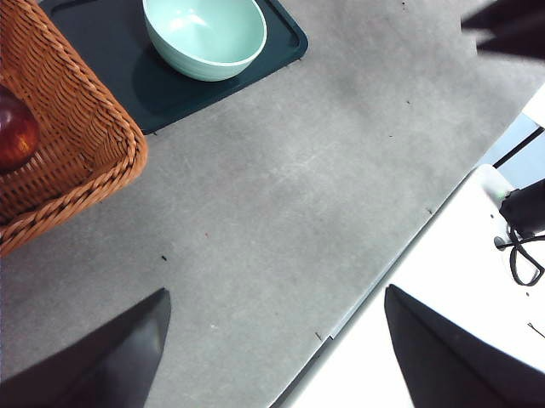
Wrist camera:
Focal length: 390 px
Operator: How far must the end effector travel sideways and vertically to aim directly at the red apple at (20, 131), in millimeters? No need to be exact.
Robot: 181 millimeters left; 24 millimeters up
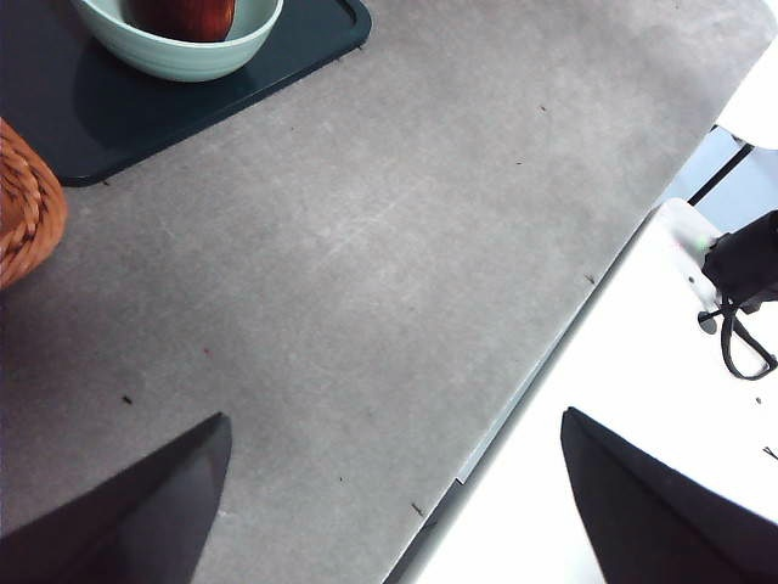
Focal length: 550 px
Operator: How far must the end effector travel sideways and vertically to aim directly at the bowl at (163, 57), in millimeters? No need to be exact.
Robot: 126 millimeters left; 85 millimeters up
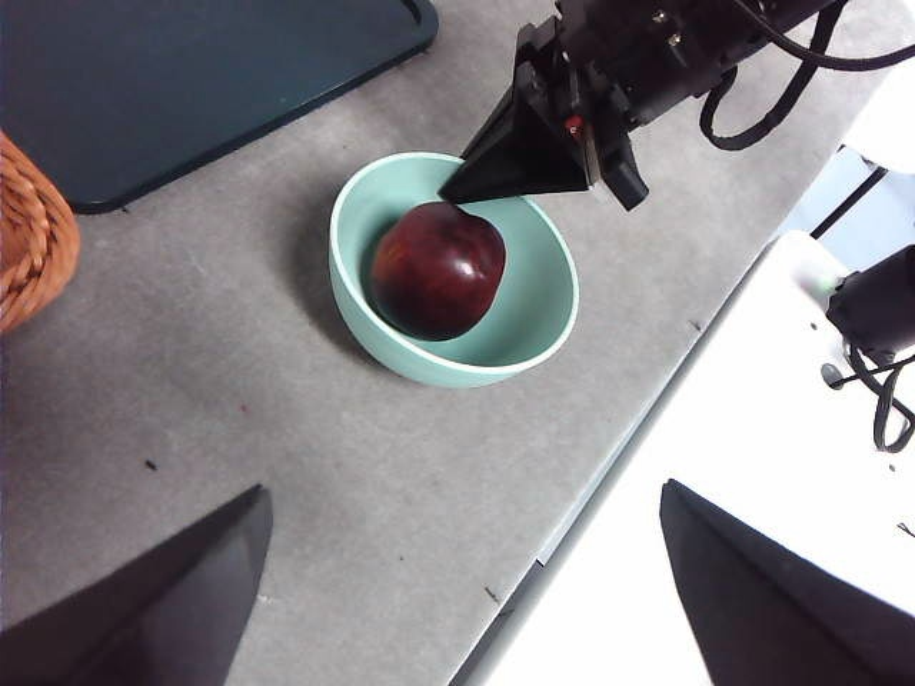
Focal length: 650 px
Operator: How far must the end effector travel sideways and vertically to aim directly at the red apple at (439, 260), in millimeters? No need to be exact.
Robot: 14 millimeters left; 5 millimeters up
